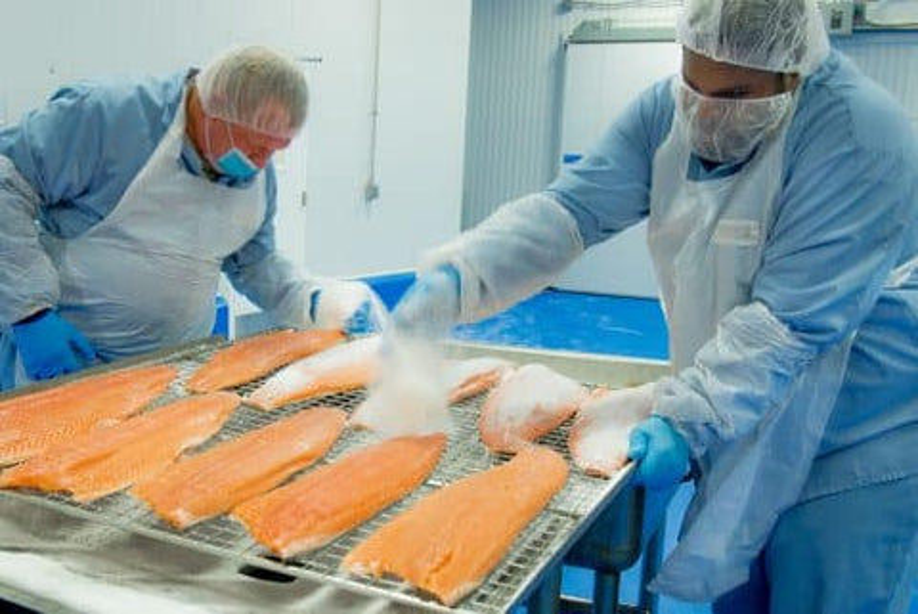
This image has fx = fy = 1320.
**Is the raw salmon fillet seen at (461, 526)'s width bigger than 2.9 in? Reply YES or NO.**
YES

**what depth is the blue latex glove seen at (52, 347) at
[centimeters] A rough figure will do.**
Somewhere near 279 cm.

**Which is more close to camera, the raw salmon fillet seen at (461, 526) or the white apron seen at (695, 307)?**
The raw salmon fillet, it seems.

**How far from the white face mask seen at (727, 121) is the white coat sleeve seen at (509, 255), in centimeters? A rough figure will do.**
Roughly 58 cm in a straight line.

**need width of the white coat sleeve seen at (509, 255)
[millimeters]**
Approximately 188 mm.

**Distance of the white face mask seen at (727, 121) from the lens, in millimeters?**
It's 2472 mm away.

